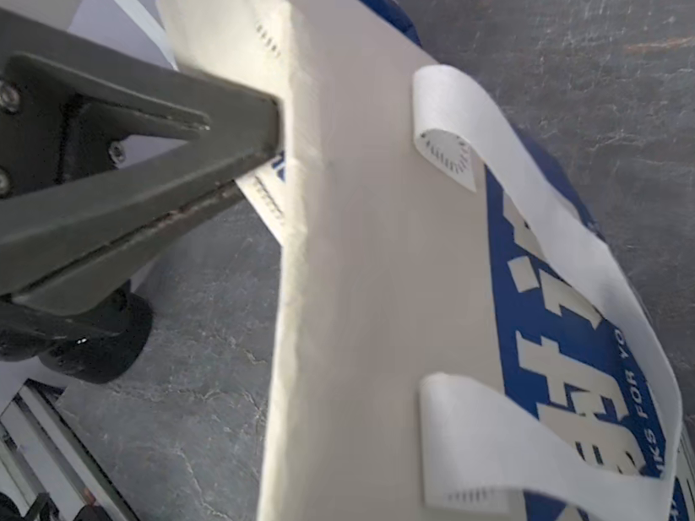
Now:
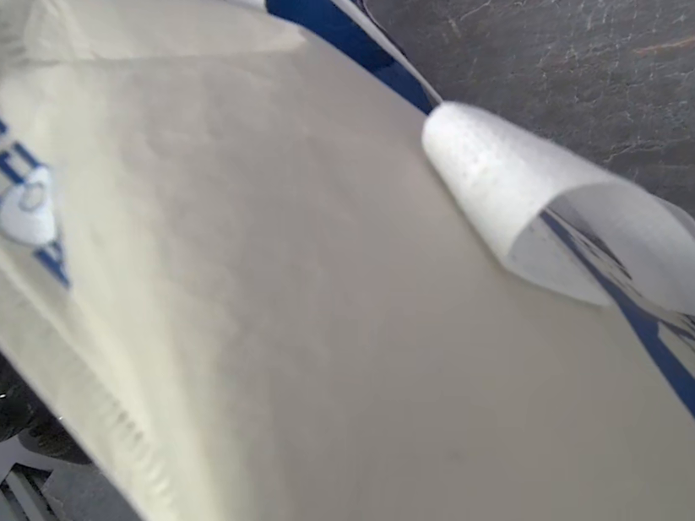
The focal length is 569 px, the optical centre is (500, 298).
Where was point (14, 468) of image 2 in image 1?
[27, 383]
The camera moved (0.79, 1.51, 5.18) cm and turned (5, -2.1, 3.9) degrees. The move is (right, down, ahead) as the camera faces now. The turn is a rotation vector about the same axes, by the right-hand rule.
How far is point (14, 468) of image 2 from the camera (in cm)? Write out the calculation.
In image 1: (27, 383)
Lens distortion: small, but non-square pixels can throw off triangulation
Depth by eye ≈ 56.3 cm
